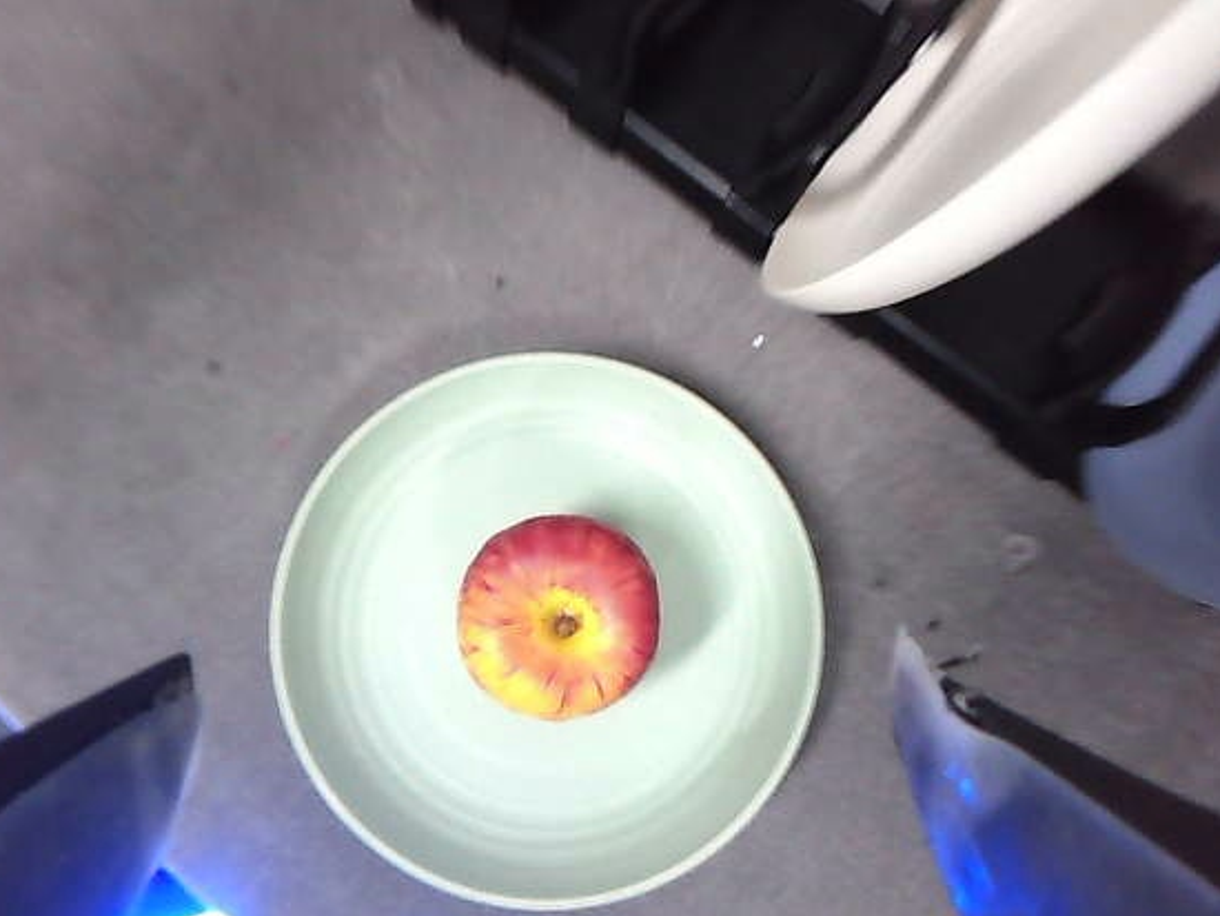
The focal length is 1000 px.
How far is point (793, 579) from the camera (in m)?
0.368
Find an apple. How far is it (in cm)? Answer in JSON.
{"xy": [560, 615], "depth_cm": 32.6}
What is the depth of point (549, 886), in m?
0.353
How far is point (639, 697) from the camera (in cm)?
37.8
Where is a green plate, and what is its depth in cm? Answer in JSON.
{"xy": [387, 697], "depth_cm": 37.9}
